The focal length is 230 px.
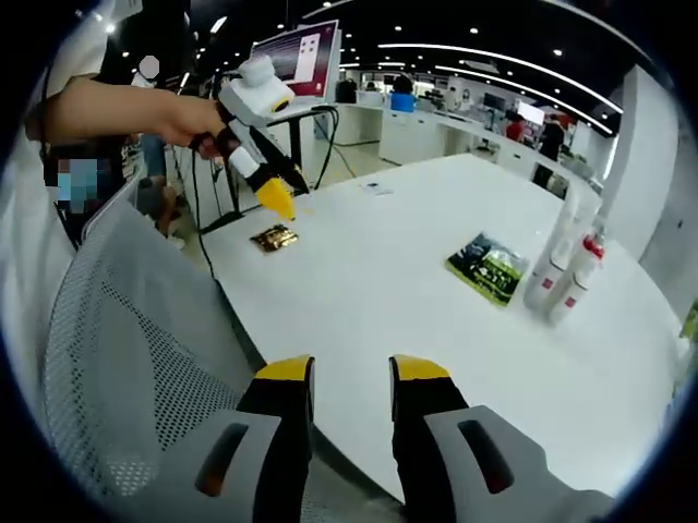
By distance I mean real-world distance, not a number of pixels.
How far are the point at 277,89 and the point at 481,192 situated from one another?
59.7 cm

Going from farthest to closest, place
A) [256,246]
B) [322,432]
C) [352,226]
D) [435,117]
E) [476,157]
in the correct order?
[435,117] → [476,157] → [352,226] → [256,246] → [322,432]

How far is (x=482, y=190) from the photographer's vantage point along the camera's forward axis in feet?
1.923

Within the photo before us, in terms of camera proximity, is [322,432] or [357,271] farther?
[357,271]

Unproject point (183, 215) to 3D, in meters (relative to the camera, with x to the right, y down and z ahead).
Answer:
(-1.638, -0.412, 1.803)

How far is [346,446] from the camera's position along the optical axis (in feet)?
0.482

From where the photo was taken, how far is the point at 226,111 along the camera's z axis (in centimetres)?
19.1

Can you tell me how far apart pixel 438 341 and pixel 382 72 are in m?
6.256

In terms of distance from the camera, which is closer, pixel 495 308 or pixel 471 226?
pixel 495 308

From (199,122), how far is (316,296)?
25.1 centimetres

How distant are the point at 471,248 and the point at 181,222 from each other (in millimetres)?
2243

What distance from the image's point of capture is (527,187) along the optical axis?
704 mm

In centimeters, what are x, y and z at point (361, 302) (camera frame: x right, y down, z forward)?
(1.2, 5.4, 27.1)

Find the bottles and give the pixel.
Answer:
[557,270]

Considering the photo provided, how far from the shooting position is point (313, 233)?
37.1cm

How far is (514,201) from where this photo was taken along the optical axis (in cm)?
56.4

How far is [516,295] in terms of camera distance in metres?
0.282

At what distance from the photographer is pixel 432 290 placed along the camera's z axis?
0.950ft
